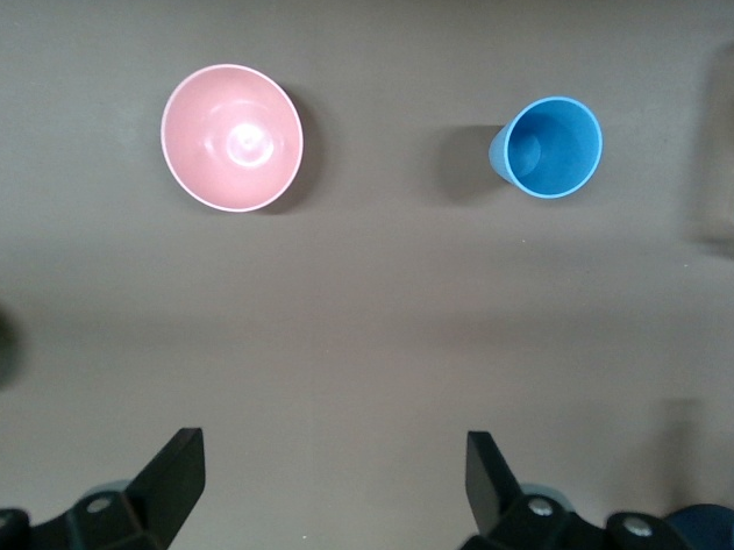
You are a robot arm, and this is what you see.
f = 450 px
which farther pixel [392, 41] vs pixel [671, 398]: pixel [671, 398]
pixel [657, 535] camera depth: 91 millimetres
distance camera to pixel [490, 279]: 514 millimetres
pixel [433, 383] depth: 546 millimetres
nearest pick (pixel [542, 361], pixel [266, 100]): pixel [266, 100]
